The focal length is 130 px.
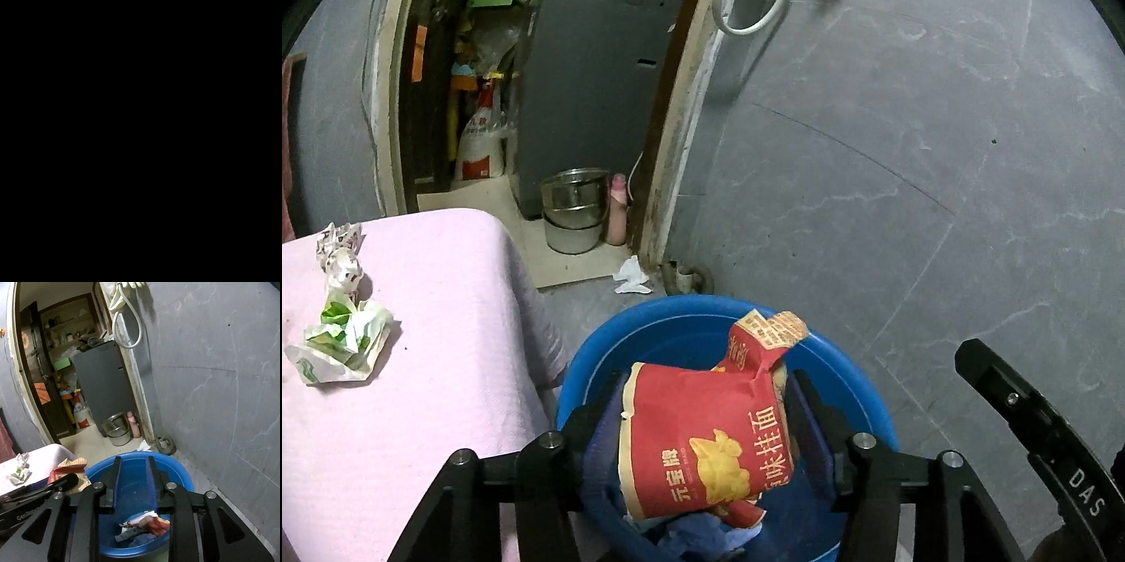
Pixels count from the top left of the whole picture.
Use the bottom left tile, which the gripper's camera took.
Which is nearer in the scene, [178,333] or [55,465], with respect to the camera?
[55,465]

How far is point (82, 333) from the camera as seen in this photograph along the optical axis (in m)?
1.558

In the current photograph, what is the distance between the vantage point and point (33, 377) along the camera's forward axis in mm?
1152

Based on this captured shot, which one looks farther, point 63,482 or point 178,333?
point 178,333

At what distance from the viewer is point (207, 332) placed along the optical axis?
1.050ft

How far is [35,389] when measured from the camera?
695 millimetres

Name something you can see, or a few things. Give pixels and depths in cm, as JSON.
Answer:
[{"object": "blue bin", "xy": [185, 481], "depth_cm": 22.6}]

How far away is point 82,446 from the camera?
49.54 inches

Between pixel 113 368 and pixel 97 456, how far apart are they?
78.6cm

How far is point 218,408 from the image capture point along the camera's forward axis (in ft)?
1.412

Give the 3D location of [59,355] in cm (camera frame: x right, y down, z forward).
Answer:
(-115.9, -99.7, 150.4)

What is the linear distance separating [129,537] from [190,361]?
67.0 centimetres

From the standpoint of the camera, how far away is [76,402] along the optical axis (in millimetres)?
1568

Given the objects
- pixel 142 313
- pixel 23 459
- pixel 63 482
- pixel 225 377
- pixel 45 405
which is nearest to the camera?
pixel 63 482

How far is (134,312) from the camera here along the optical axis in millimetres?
545

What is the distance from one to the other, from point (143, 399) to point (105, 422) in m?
0.404

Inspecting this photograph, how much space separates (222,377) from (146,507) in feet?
1.694

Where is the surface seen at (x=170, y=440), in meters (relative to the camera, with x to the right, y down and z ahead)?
(0.217, 0.128, 0.912)
